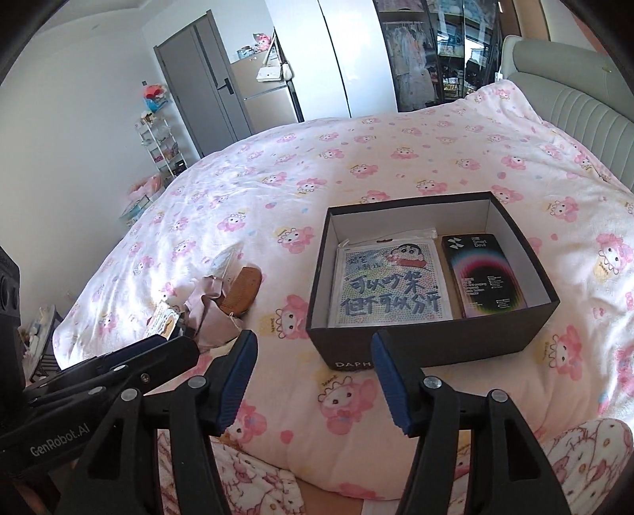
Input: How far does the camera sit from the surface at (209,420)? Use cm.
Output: around 6 cm
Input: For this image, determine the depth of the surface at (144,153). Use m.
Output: around 1.88 m
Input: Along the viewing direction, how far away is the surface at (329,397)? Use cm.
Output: around 29 cm
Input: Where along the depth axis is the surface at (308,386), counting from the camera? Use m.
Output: around 0.31 m
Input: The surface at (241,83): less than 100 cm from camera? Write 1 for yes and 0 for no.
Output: 0
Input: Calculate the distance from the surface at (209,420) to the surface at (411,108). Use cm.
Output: around 213 cm
